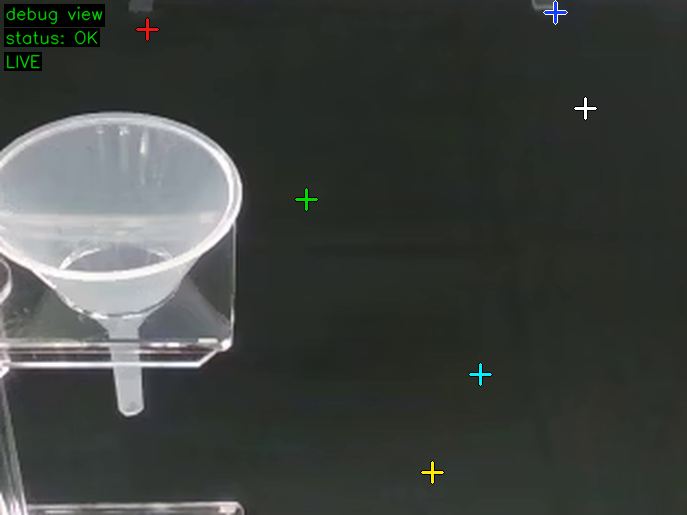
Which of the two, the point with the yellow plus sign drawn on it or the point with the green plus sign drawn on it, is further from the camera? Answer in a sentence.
Depth comparison of the point with the yellow plus sign drawn on it and the point with the green plus sign drawn on it: the farther is the point with the green plus sign drawn on it.
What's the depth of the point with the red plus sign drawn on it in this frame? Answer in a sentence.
The point with the red plus sign drawn on it is at a depth of 99.9 cm.
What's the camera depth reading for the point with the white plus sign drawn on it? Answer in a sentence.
In this image, the depth of the point with the white plus sign drawn on it is roughly 93.5 cm.
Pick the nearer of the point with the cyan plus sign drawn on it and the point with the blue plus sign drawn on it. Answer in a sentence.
In the depth comparison of the point with the cyan plus sign drawn on it and the point with the blue plus sign drawn on it, the closer one is the point with the cyan plus sign drawn on it.
